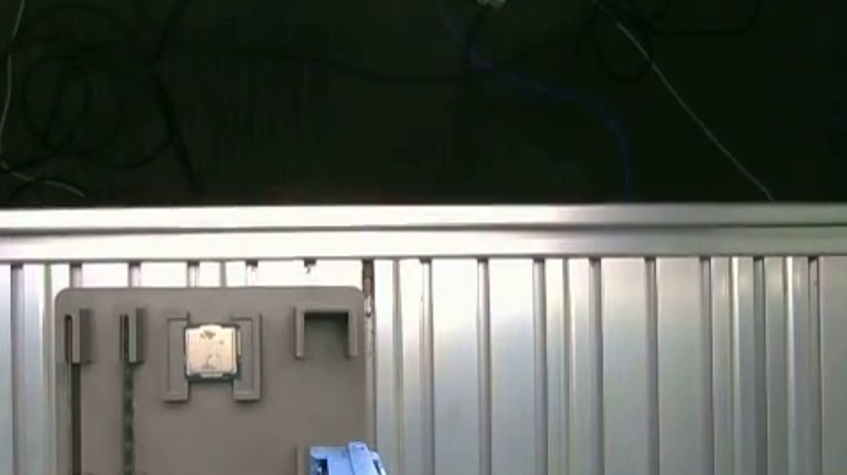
For the shortest reach from an image edge to the grey fixture plate at (152, 451), should the arm enter from the right or left edge?
=> left
Would the grey fixture plate at (152, 451) be left of centre in a horizontally flipped copy of this image?
=> no
